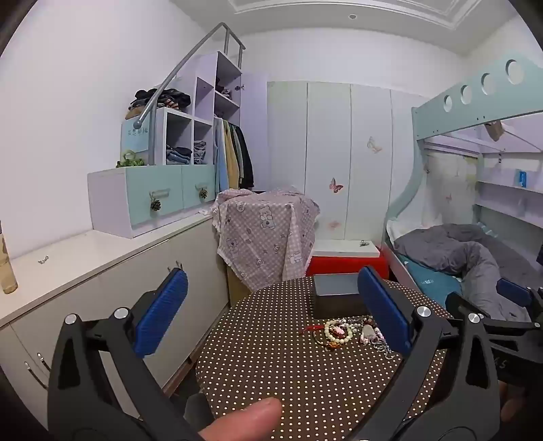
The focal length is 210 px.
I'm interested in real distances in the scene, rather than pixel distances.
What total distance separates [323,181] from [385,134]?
2.365 feet

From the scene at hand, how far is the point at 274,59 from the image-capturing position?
1639 millimetres

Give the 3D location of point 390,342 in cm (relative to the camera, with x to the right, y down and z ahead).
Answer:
(5.0, 5.6, 6.5)

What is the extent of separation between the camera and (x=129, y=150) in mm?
868

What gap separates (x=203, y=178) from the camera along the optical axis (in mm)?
1214

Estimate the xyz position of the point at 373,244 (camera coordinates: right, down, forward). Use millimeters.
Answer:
(930, 314, 1773)

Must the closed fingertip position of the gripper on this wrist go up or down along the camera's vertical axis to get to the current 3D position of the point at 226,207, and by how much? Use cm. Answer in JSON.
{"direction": "up", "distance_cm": 5.1}

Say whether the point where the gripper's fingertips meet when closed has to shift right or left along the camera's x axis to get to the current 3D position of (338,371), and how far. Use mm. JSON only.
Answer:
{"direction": "right", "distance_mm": 110}

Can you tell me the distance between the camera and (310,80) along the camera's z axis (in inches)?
63.97

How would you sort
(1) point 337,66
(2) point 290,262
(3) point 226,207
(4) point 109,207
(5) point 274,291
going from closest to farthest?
(5) point 274,291 → (4) point 109,207 → (2) point 290,262 → (3) point 226,207 → (1) point 337,66

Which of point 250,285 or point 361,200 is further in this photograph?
point 361,200

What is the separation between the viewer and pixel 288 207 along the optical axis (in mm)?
1145

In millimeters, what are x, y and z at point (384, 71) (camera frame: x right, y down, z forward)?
(1057, -1315, 1448)

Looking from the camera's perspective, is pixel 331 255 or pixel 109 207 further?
pixel 331 255

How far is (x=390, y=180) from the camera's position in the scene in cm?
164.3

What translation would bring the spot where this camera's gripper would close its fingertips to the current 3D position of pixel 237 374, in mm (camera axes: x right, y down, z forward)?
(-57, 232, 129)

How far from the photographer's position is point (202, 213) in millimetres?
1151

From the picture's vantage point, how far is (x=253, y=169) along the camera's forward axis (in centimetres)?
179.3

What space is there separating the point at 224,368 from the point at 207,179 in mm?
1141

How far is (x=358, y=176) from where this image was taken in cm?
170.5

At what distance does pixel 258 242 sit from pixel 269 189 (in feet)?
2.488

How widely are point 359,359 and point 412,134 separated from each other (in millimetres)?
1916

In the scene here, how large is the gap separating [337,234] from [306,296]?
1424 mm

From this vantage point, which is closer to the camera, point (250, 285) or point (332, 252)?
point (250, 285)

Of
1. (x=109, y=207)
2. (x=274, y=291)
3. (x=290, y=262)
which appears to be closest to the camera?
(x=274, y=291)

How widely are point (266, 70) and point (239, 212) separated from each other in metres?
1.423

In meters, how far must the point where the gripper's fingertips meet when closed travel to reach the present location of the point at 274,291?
0.436
